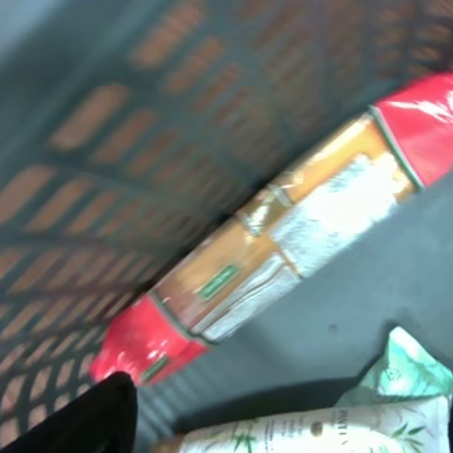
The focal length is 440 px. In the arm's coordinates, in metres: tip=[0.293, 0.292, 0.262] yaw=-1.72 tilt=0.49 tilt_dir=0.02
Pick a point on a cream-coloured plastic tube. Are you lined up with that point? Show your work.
Cream-coloured plastic tube: at (374, 442)
Where the gripper would land: (312, 293)
Gap right in the image: about 0.040 m
Gap up in the image: about -0.085 m
Image right, in the arm's axes = (cos(yaw), sin(yaw)) = (cos(-1.72), sin(-1.72)) = (-0.149, -0.989)
Image up, in the arm's axes = (-sin(yaw), cos(yaw)) = (0.989, -0.149)
Move = gap right * image right + gap up * image up = 0.040 * (-0.149, -0.989) + (-0.085) * (0.989, -0.149) = (-0.090, -0.027) m
Target = tip + move = (0.293, 0.292) + (-0.090, -0.027) = (0.203, 0.265) m
Length of the move = sqrt((-0.090)^2 + (-0.027)^2) = 0.094 m
Lined up (within 0.02 m)? 0.094 >= 0.02, so no
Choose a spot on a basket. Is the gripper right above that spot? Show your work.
Basket: at (71, 134)
Where the gripper would land: (312, 293)
Gap right in the image: about -0.071 m
Gap up in the image: about 0.068 m
Image right, in the arm's axes = (cos(yaw), sin(yaw)) = (cos(-1.72), sin(-1.72)) = (-0.149, -0.989)
Image up, in the arm's axes = (-sin(yaw), cos(yaw)) = (0.989, -0.149)
Move = gap right * image right + gap up * image up = -0.071 * (-0.149, -0.989) + 0.068 * (0.989, -0.149) = (0.078, 0.060) m
Target = tip + move = (0.293, 0.292) + (0.078, 0.060) = (0.371, 0.352) m
Length of the move = sqrt(0.078^2 + 0.060^2) = 0.098 m
Lined up (within 0.02 m)? 0.098 >= 0.02, so no
